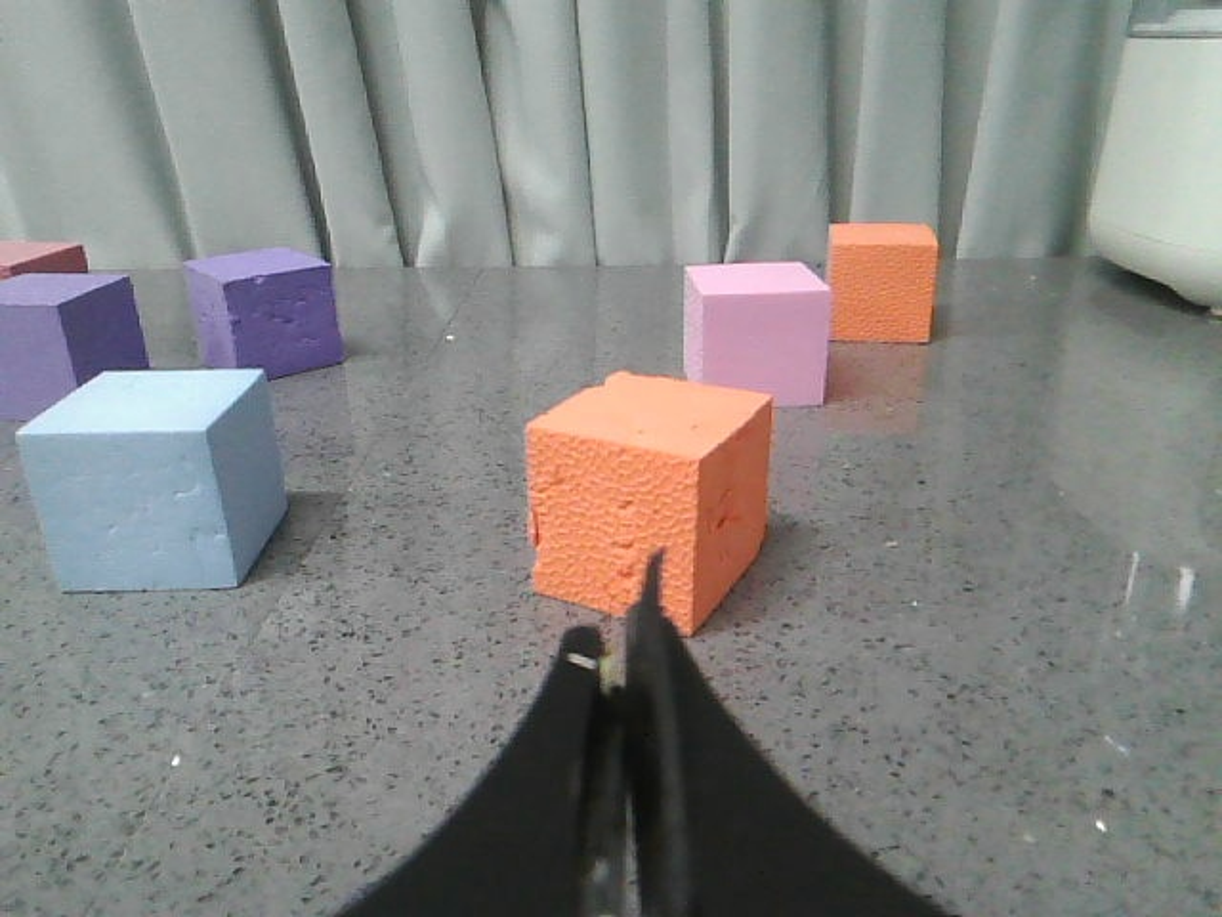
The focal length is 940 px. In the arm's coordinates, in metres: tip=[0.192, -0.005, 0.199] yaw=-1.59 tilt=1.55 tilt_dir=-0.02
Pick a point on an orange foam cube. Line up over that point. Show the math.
Orange foam cube: pixel (646, 463)
Where the gripper would land: below the picture
Error right in the picture: about 0.006 m
Error up in the picture: about 0.155 m
Picture right, in the arm's axes = (cos(yaw), sin(yaw)) = (cos(-1.59), sin(-1.59)) = (-0.019, -1.000)
Picture up, in the arm's axes = (-sin(yaw), cos(yaw)) = (1.000, -0.019)
Move = error right * picture right + error up * picture up = 0.006 * (-0.019, -1.000) + 0.155 * (1.000, -0.019) = (0.155, -0.009) m
New position = tip + move = (0.192, -0.005) + (0.155, -0.009) = (0.347, -0.014) m
Length of the move = sqrt(0.155^2 + (-0.009)^2) = 0.155 m
Lined up before moving (within 0.02 m)? 0.155 >= 0.02, so no
